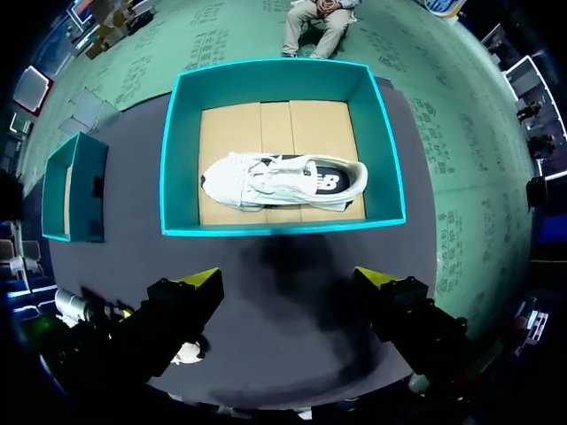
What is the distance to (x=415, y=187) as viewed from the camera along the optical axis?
1.313 feet

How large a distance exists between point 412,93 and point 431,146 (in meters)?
0.583

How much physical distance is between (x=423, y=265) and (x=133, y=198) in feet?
2.563

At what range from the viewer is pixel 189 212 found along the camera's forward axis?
31.8cm

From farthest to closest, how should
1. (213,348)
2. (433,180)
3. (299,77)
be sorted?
(433,180) → (213,348) → (299,77)

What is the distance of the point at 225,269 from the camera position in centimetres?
36.5

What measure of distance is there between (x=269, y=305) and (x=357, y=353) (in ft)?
0.939

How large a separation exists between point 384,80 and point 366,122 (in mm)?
1564

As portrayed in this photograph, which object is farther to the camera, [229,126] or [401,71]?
[401,71]

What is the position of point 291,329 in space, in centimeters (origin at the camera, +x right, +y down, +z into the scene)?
(0.8, 28.5, 35.7)

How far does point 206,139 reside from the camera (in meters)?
0.376

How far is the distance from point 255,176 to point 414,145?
429 mm

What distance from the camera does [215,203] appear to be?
0.370m

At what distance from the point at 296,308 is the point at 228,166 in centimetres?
31.9

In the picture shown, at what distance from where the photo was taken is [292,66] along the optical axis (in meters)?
0.280

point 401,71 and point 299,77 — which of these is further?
point 401,71

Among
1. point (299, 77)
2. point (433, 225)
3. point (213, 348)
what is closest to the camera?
point (299, 77)

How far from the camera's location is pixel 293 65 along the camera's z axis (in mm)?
276

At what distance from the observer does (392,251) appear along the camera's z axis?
38.3 cm

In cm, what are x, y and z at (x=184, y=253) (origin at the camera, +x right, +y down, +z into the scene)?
(-22.8, 11.0, 36.3)

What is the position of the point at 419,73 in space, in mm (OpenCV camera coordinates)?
(1521, -1512, 1355)

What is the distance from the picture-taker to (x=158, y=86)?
3.910 ft

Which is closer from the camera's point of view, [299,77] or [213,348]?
[299,77]
